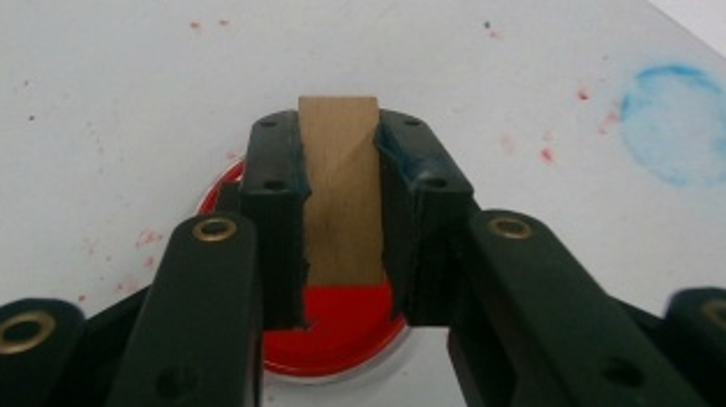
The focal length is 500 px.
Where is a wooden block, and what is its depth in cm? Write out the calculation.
Location: (338, 119)
Edges: (338, 97), (343, 282)
Apparent size = sqrt((343 - 338)^2 + (282 - 97)^2) = 185 px
Actual size ≈ 3.9 cm
Depth = focal length * actual size / apparent size = 500 * 3.9 / 185 = 10.5 cm
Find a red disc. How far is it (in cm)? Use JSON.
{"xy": [352, 331], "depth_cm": 15.2}
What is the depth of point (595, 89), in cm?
19.0
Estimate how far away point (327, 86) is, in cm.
19.5
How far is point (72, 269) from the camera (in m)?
0.175
